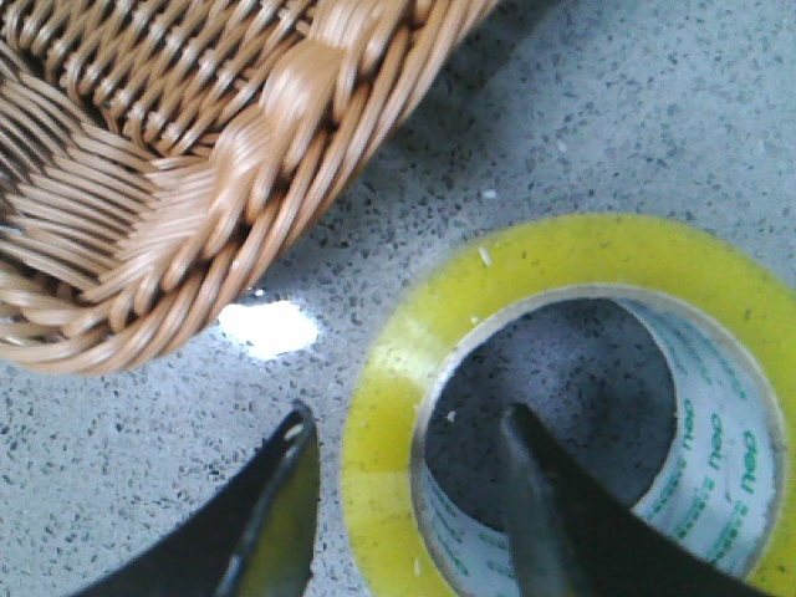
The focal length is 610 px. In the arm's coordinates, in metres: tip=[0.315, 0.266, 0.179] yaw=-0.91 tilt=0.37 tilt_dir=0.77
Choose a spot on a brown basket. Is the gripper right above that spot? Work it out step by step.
Brown basket: pixel (180, 136)
Where the gripper would land: (408, 436)
Error right in the image ≈ -0.058 m
Error up in the image ≈ 0.073 m
Image right, in the arm's axes = (cos(yaw), sin(yaw)) = (cos(-0.91), sin(-0.91)) = (0.614, -0.790)
Image up, in the arm's axes = (-sin(yaw), cos(yaw)) = (0.790, 0.614)
Move = error right · image right + error up · image up = -0.058 · (0.614, -0.790) + 0.073 · (0.790, 0.614) = (0.022, 0.091) m
Goal = tip + move = (0.315, 0.266) + (0.022, 0.091) = (0.337, 0.357) m
Length of the move = √(0.022² + 0.091²) = 0.094 m
Lined up (within 0.02 m)? 0.094 ≥ 0.02, so no
